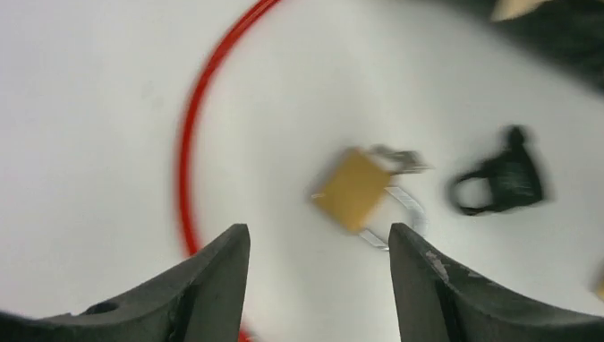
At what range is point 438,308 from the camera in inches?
3.15

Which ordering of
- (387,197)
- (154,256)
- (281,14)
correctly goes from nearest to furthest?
(154,256)
(387,197)
(281,14)

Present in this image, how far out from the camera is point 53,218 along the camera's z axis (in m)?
0.341

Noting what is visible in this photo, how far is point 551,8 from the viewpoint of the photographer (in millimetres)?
338

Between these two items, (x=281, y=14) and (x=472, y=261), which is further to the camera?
(x=281, y=14)

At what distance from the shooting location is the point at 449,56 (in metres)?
0.398

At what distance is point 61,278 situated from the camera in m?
0.331

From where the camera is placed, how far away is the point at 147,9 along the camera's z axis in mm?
387

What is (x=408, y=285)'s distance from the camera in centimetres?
11.1

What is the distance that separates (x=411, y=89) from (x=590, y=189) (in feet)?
0.695

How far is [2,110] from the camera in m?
0.358

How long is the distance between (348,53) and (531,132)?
0.207 metres

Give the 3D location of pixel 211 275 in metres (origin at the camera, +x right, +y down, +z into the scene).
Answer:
(-0.023, 0.026, 0.098)

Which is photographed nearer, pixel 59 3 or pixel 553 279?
pixel 553 279

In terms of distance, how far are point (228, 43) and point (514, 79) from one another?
0.298 m

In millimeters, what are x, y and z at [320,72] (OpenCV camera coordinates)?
(19, -97, 385)

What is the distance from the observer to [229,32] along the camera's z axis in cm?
38.3

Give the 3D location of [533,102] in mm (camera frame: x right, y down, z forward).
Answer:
(245, -72, 394)

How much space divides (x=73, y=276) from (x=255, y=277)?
15.1 cm

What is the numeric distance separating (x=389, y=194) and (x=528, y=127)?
0.551 ft

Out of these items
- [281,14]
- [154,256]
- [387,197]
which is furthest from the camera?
[281,14]

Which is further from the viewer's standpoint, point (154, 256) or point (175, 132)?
point (175, 132)

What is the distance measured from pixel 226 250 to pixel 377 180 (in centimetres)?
25.3
